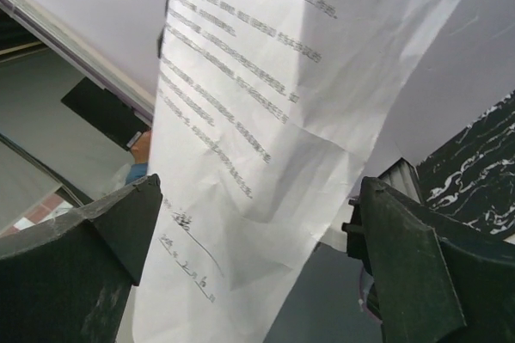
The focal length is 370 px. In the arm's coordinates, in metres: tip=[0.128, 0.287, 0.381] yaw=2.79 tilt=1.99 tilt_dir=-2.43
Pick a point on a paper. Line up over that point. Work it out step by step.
Paper: at (309, 11)
Where the gripper would land: (257, 184)
Offset right in the image ≈ 0.062 m
Offset up in the image ≈ -0.001 m
Image right, in the arm's axes = (cos(yaw), sin(yaw)) = (cos(2.79), sin(2.79)) = (-0.939, 0.344)
Image up, in the arm's axes = (-sin(yaw), cos(yaw)) = (-0.344, -0.939)
Move = offset right · image right + offset up · image up = 0.062 · (-0.939, 0.344) + (-0.001) · (-0.344, -0.939) = (-0.058, 0.022) m
Goal = tip + move = (0.128, 0.287) + (-0.058, 0.022) = (0.070, 0.309) m
Distance to move = √((-0.058)² + 0.022²) = 0.062 m
Lined up before moving (within 0.02 m)? 0.062 ≥ 0.02, so no
